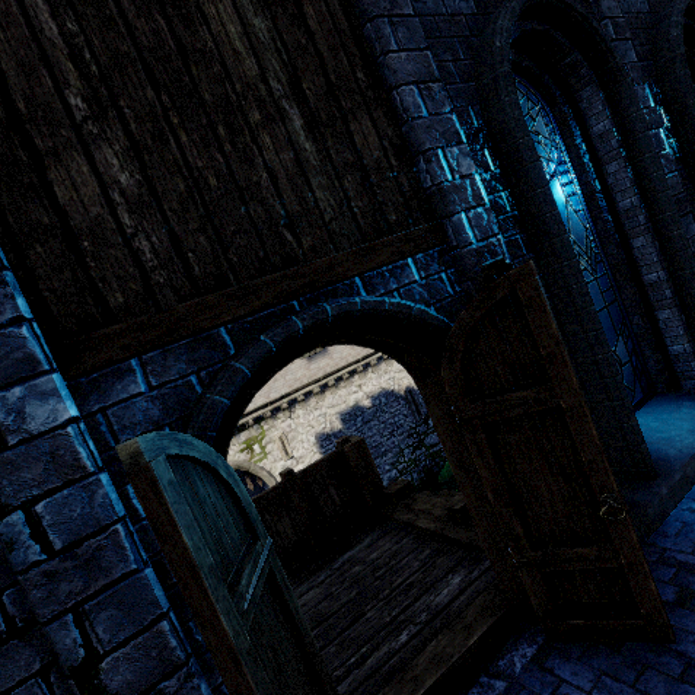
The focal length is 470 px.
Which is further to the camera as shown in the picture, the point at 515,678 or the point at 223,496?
the point at 515,678

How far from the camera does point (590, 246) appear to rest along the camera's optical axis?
477cm

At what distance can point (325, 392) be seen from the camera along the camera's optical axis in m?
26.0

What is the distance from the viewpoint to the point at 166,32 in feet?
8.84

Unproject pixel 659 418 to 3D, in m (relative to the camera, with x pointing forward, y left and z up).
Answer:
(4.48, -3.11, -0.71)

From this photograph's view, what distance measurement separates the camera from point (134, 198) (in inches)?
98.3

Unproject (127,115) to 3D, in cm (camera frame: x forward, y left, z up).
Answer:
(254, 116, 123)

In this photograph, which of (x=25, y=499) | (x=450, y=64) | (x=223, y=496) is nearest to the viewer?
(x=25, y=499)

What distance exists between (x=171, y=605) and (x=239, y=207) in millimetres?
2135

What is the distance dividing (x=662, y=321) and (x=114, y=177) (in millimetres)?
5011

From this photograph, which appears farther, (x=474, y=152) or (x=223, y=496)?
(x=474, y=152)

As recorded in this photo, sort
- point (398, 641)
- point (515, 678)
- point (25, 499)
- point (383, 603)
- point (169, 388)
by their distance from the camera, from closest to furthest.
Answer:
point (25, 499) < point (169, 388) < point (515, 678) < point (398, 641) < point (383, 603)

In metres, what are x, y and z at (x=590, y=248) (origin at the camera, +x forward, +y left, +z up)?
(4.76, -2.56, 1.04)

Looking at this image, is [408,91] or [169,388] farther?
[408,91]

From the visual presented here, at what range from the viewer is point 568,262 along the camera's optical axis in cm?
356

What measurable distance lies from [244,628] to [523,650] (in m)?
2.55

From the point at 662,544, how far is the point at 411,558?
8.22ft

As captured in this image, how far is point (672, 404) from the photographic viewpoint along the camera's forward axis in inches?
183

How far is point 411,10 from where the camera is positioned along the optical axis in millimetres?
3399

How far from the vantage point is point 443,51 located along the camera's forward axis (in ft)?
11.8

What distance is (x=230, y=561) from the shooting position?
211 centimetres

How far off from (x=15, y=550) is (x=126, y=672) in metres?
0.71

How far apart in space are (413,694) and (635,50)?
21.1 ft
